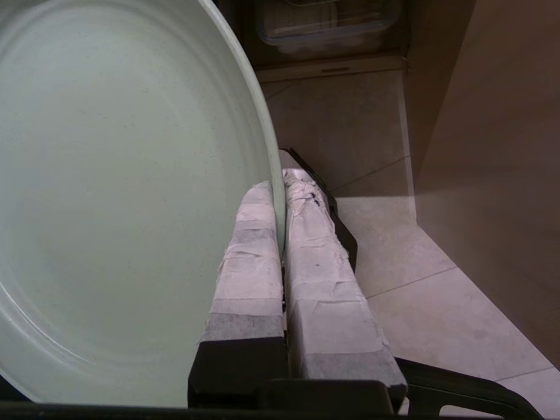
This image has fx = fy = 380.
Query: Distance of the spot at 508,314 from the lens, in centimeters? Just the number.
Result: 39.2
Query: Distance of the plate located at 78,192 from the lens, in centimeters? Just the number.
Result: 17.5
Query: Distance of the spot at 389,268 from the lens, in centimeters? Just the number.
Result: 113.3
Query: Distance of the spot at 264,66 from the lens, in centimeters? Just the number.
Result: 103.2
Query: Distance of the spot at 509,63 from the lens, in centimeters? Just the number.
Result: 32.3
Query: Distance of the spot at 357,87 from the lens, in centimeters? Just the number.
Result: 108.5
